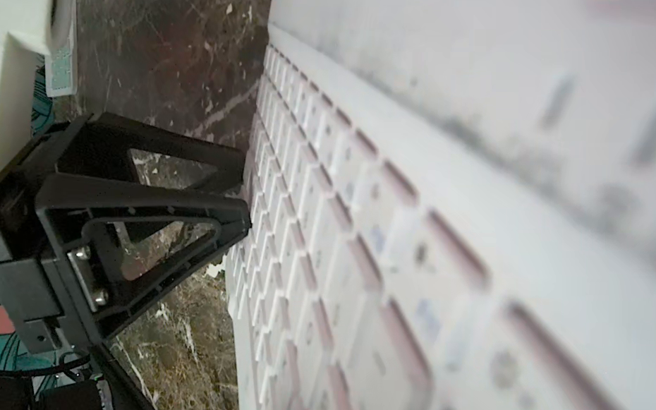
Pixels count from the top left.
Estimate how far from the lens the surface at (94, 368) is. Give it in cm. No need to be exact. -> Maybe 47 cm.
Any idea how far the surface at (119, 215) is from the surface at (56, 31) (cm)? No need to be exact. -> Straight line: 7 cm.
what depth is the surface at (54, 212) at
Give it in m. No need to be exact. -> Close to 0.16 m.
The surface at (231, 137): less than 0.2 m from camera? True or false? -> false
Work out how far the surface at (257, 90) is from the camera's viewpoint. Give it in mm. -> Roughly 237 mm.
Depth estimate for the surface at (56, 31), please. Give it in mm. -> It's about 162 mm away.
